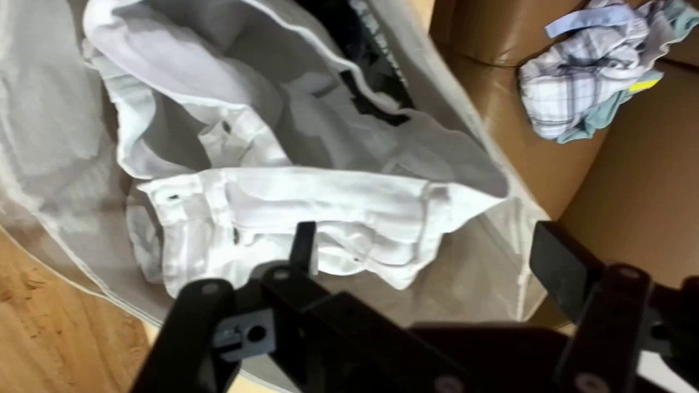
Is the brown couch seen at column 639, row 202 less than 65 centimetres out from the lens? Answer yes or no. No
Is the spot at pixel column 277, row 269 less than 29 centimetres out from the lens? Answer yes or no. Yes
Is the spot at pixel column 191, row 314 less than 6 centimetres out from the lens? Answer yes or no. No
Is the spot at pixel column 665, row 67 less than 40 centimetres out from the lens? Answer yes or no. No
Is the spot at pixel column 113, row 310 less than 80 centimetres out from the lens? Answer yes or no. No
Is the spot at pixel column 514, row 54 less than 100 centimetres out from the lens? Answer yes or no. Yes
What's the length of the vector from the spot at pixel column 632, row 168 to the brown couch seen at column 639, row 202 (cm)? 9.2 centimetres
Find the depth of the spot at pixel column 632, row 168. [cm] 104.7 centimetres
